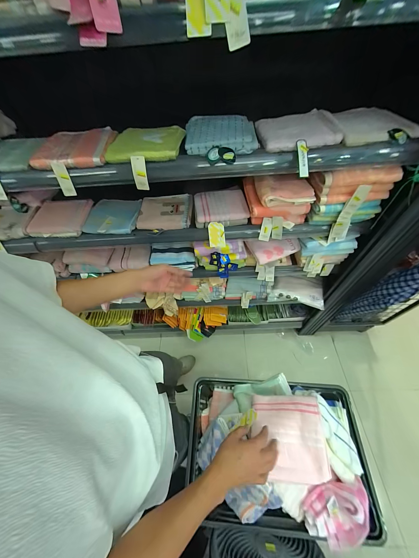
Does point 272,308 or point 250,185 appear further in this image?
point 272,308

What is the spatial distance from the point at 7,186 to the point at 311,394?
3.272ft

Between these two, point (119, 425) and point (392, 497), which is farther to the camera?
point (392, 497)

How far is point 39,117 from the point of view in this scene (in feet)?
2.13

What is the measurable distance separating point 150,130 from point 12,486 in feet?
2.34

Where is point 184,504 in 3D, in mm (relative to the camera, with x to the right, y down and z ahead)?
(-43, 380, 340)

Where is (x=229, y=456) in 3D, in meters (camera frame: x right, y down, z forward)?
(0.040, 0.354, 0.402)

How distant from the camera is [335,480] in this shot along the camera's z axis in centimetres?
50.5

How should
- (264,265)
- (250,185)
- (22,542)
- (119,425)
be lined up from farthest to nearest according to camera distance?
(264,265)
(250,185)
(119,425)
(22,542)

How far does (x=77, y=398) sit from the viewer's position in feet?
0.81

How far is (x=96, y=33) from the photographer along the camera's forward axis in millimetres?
287

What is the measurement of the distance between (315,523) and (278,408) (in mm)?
234

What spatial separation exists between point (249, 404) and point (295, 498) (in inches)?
8.32

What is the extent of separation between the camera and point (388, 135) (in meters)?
0.49

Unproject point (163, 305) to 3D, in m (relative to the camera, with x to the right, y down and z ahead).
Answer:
(-0.263, 0.151, 1.160)

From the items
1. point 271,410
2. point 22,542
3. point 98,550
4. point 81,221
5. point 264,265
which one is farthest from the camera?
point 264,265

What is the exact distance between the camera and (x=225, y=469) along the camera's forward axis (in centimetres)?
38.6

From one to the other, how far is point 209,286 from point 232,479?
78.2cm

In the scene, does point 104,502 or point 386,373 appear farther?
point 386,373

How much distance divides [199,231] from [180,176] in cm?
21.9

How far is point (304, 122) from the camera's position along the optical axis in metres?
0.55

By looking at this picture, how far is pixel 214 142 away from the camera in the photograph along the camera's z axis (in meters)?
0.49

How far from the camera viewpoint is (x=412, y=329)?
1.44 meters
